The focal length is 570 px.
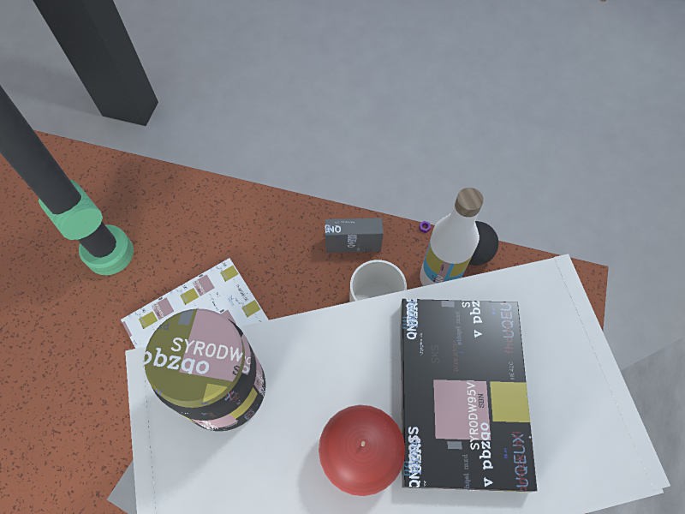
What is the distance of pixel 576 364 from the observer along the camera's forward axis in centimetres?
51.3

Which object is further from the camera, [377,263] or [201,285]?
[201,285]

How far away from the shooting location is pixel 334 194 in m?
1.855

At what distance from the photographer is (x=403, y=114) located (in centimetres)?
199.2

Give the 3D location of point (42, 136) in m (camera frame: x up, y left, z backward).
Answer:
(0.207, 0.515, -0.973)

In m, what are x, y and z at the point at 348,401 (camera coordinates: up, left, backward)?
(-0.127, -0.005, -0.499)

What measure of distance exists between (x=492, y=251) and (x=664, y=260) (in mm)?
1211

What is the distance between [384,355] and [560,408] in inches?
6.31

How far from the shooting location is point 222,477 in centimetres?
47.3

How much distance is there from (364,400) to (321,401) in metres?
0.038

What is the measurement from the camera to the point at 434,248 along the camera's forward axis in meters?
0.743

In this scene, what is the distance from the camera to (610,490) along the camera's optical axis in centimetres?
46.8

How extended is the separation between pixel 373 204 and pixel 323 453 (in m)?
1.444

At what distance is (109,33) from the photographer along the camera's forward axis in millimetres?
1636

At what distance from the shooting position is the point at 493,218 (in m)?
1.816

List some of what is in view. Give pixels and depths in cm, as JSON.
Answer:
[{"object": "jar", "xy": [205, 369], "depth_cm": 39.5}, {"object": "bottle", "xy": [453, 240], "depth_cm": 70.6}, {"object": "box", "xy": [354, 235], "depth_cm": 82.5}]

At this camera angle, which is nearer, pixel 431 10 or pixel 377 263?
pixel 377 263
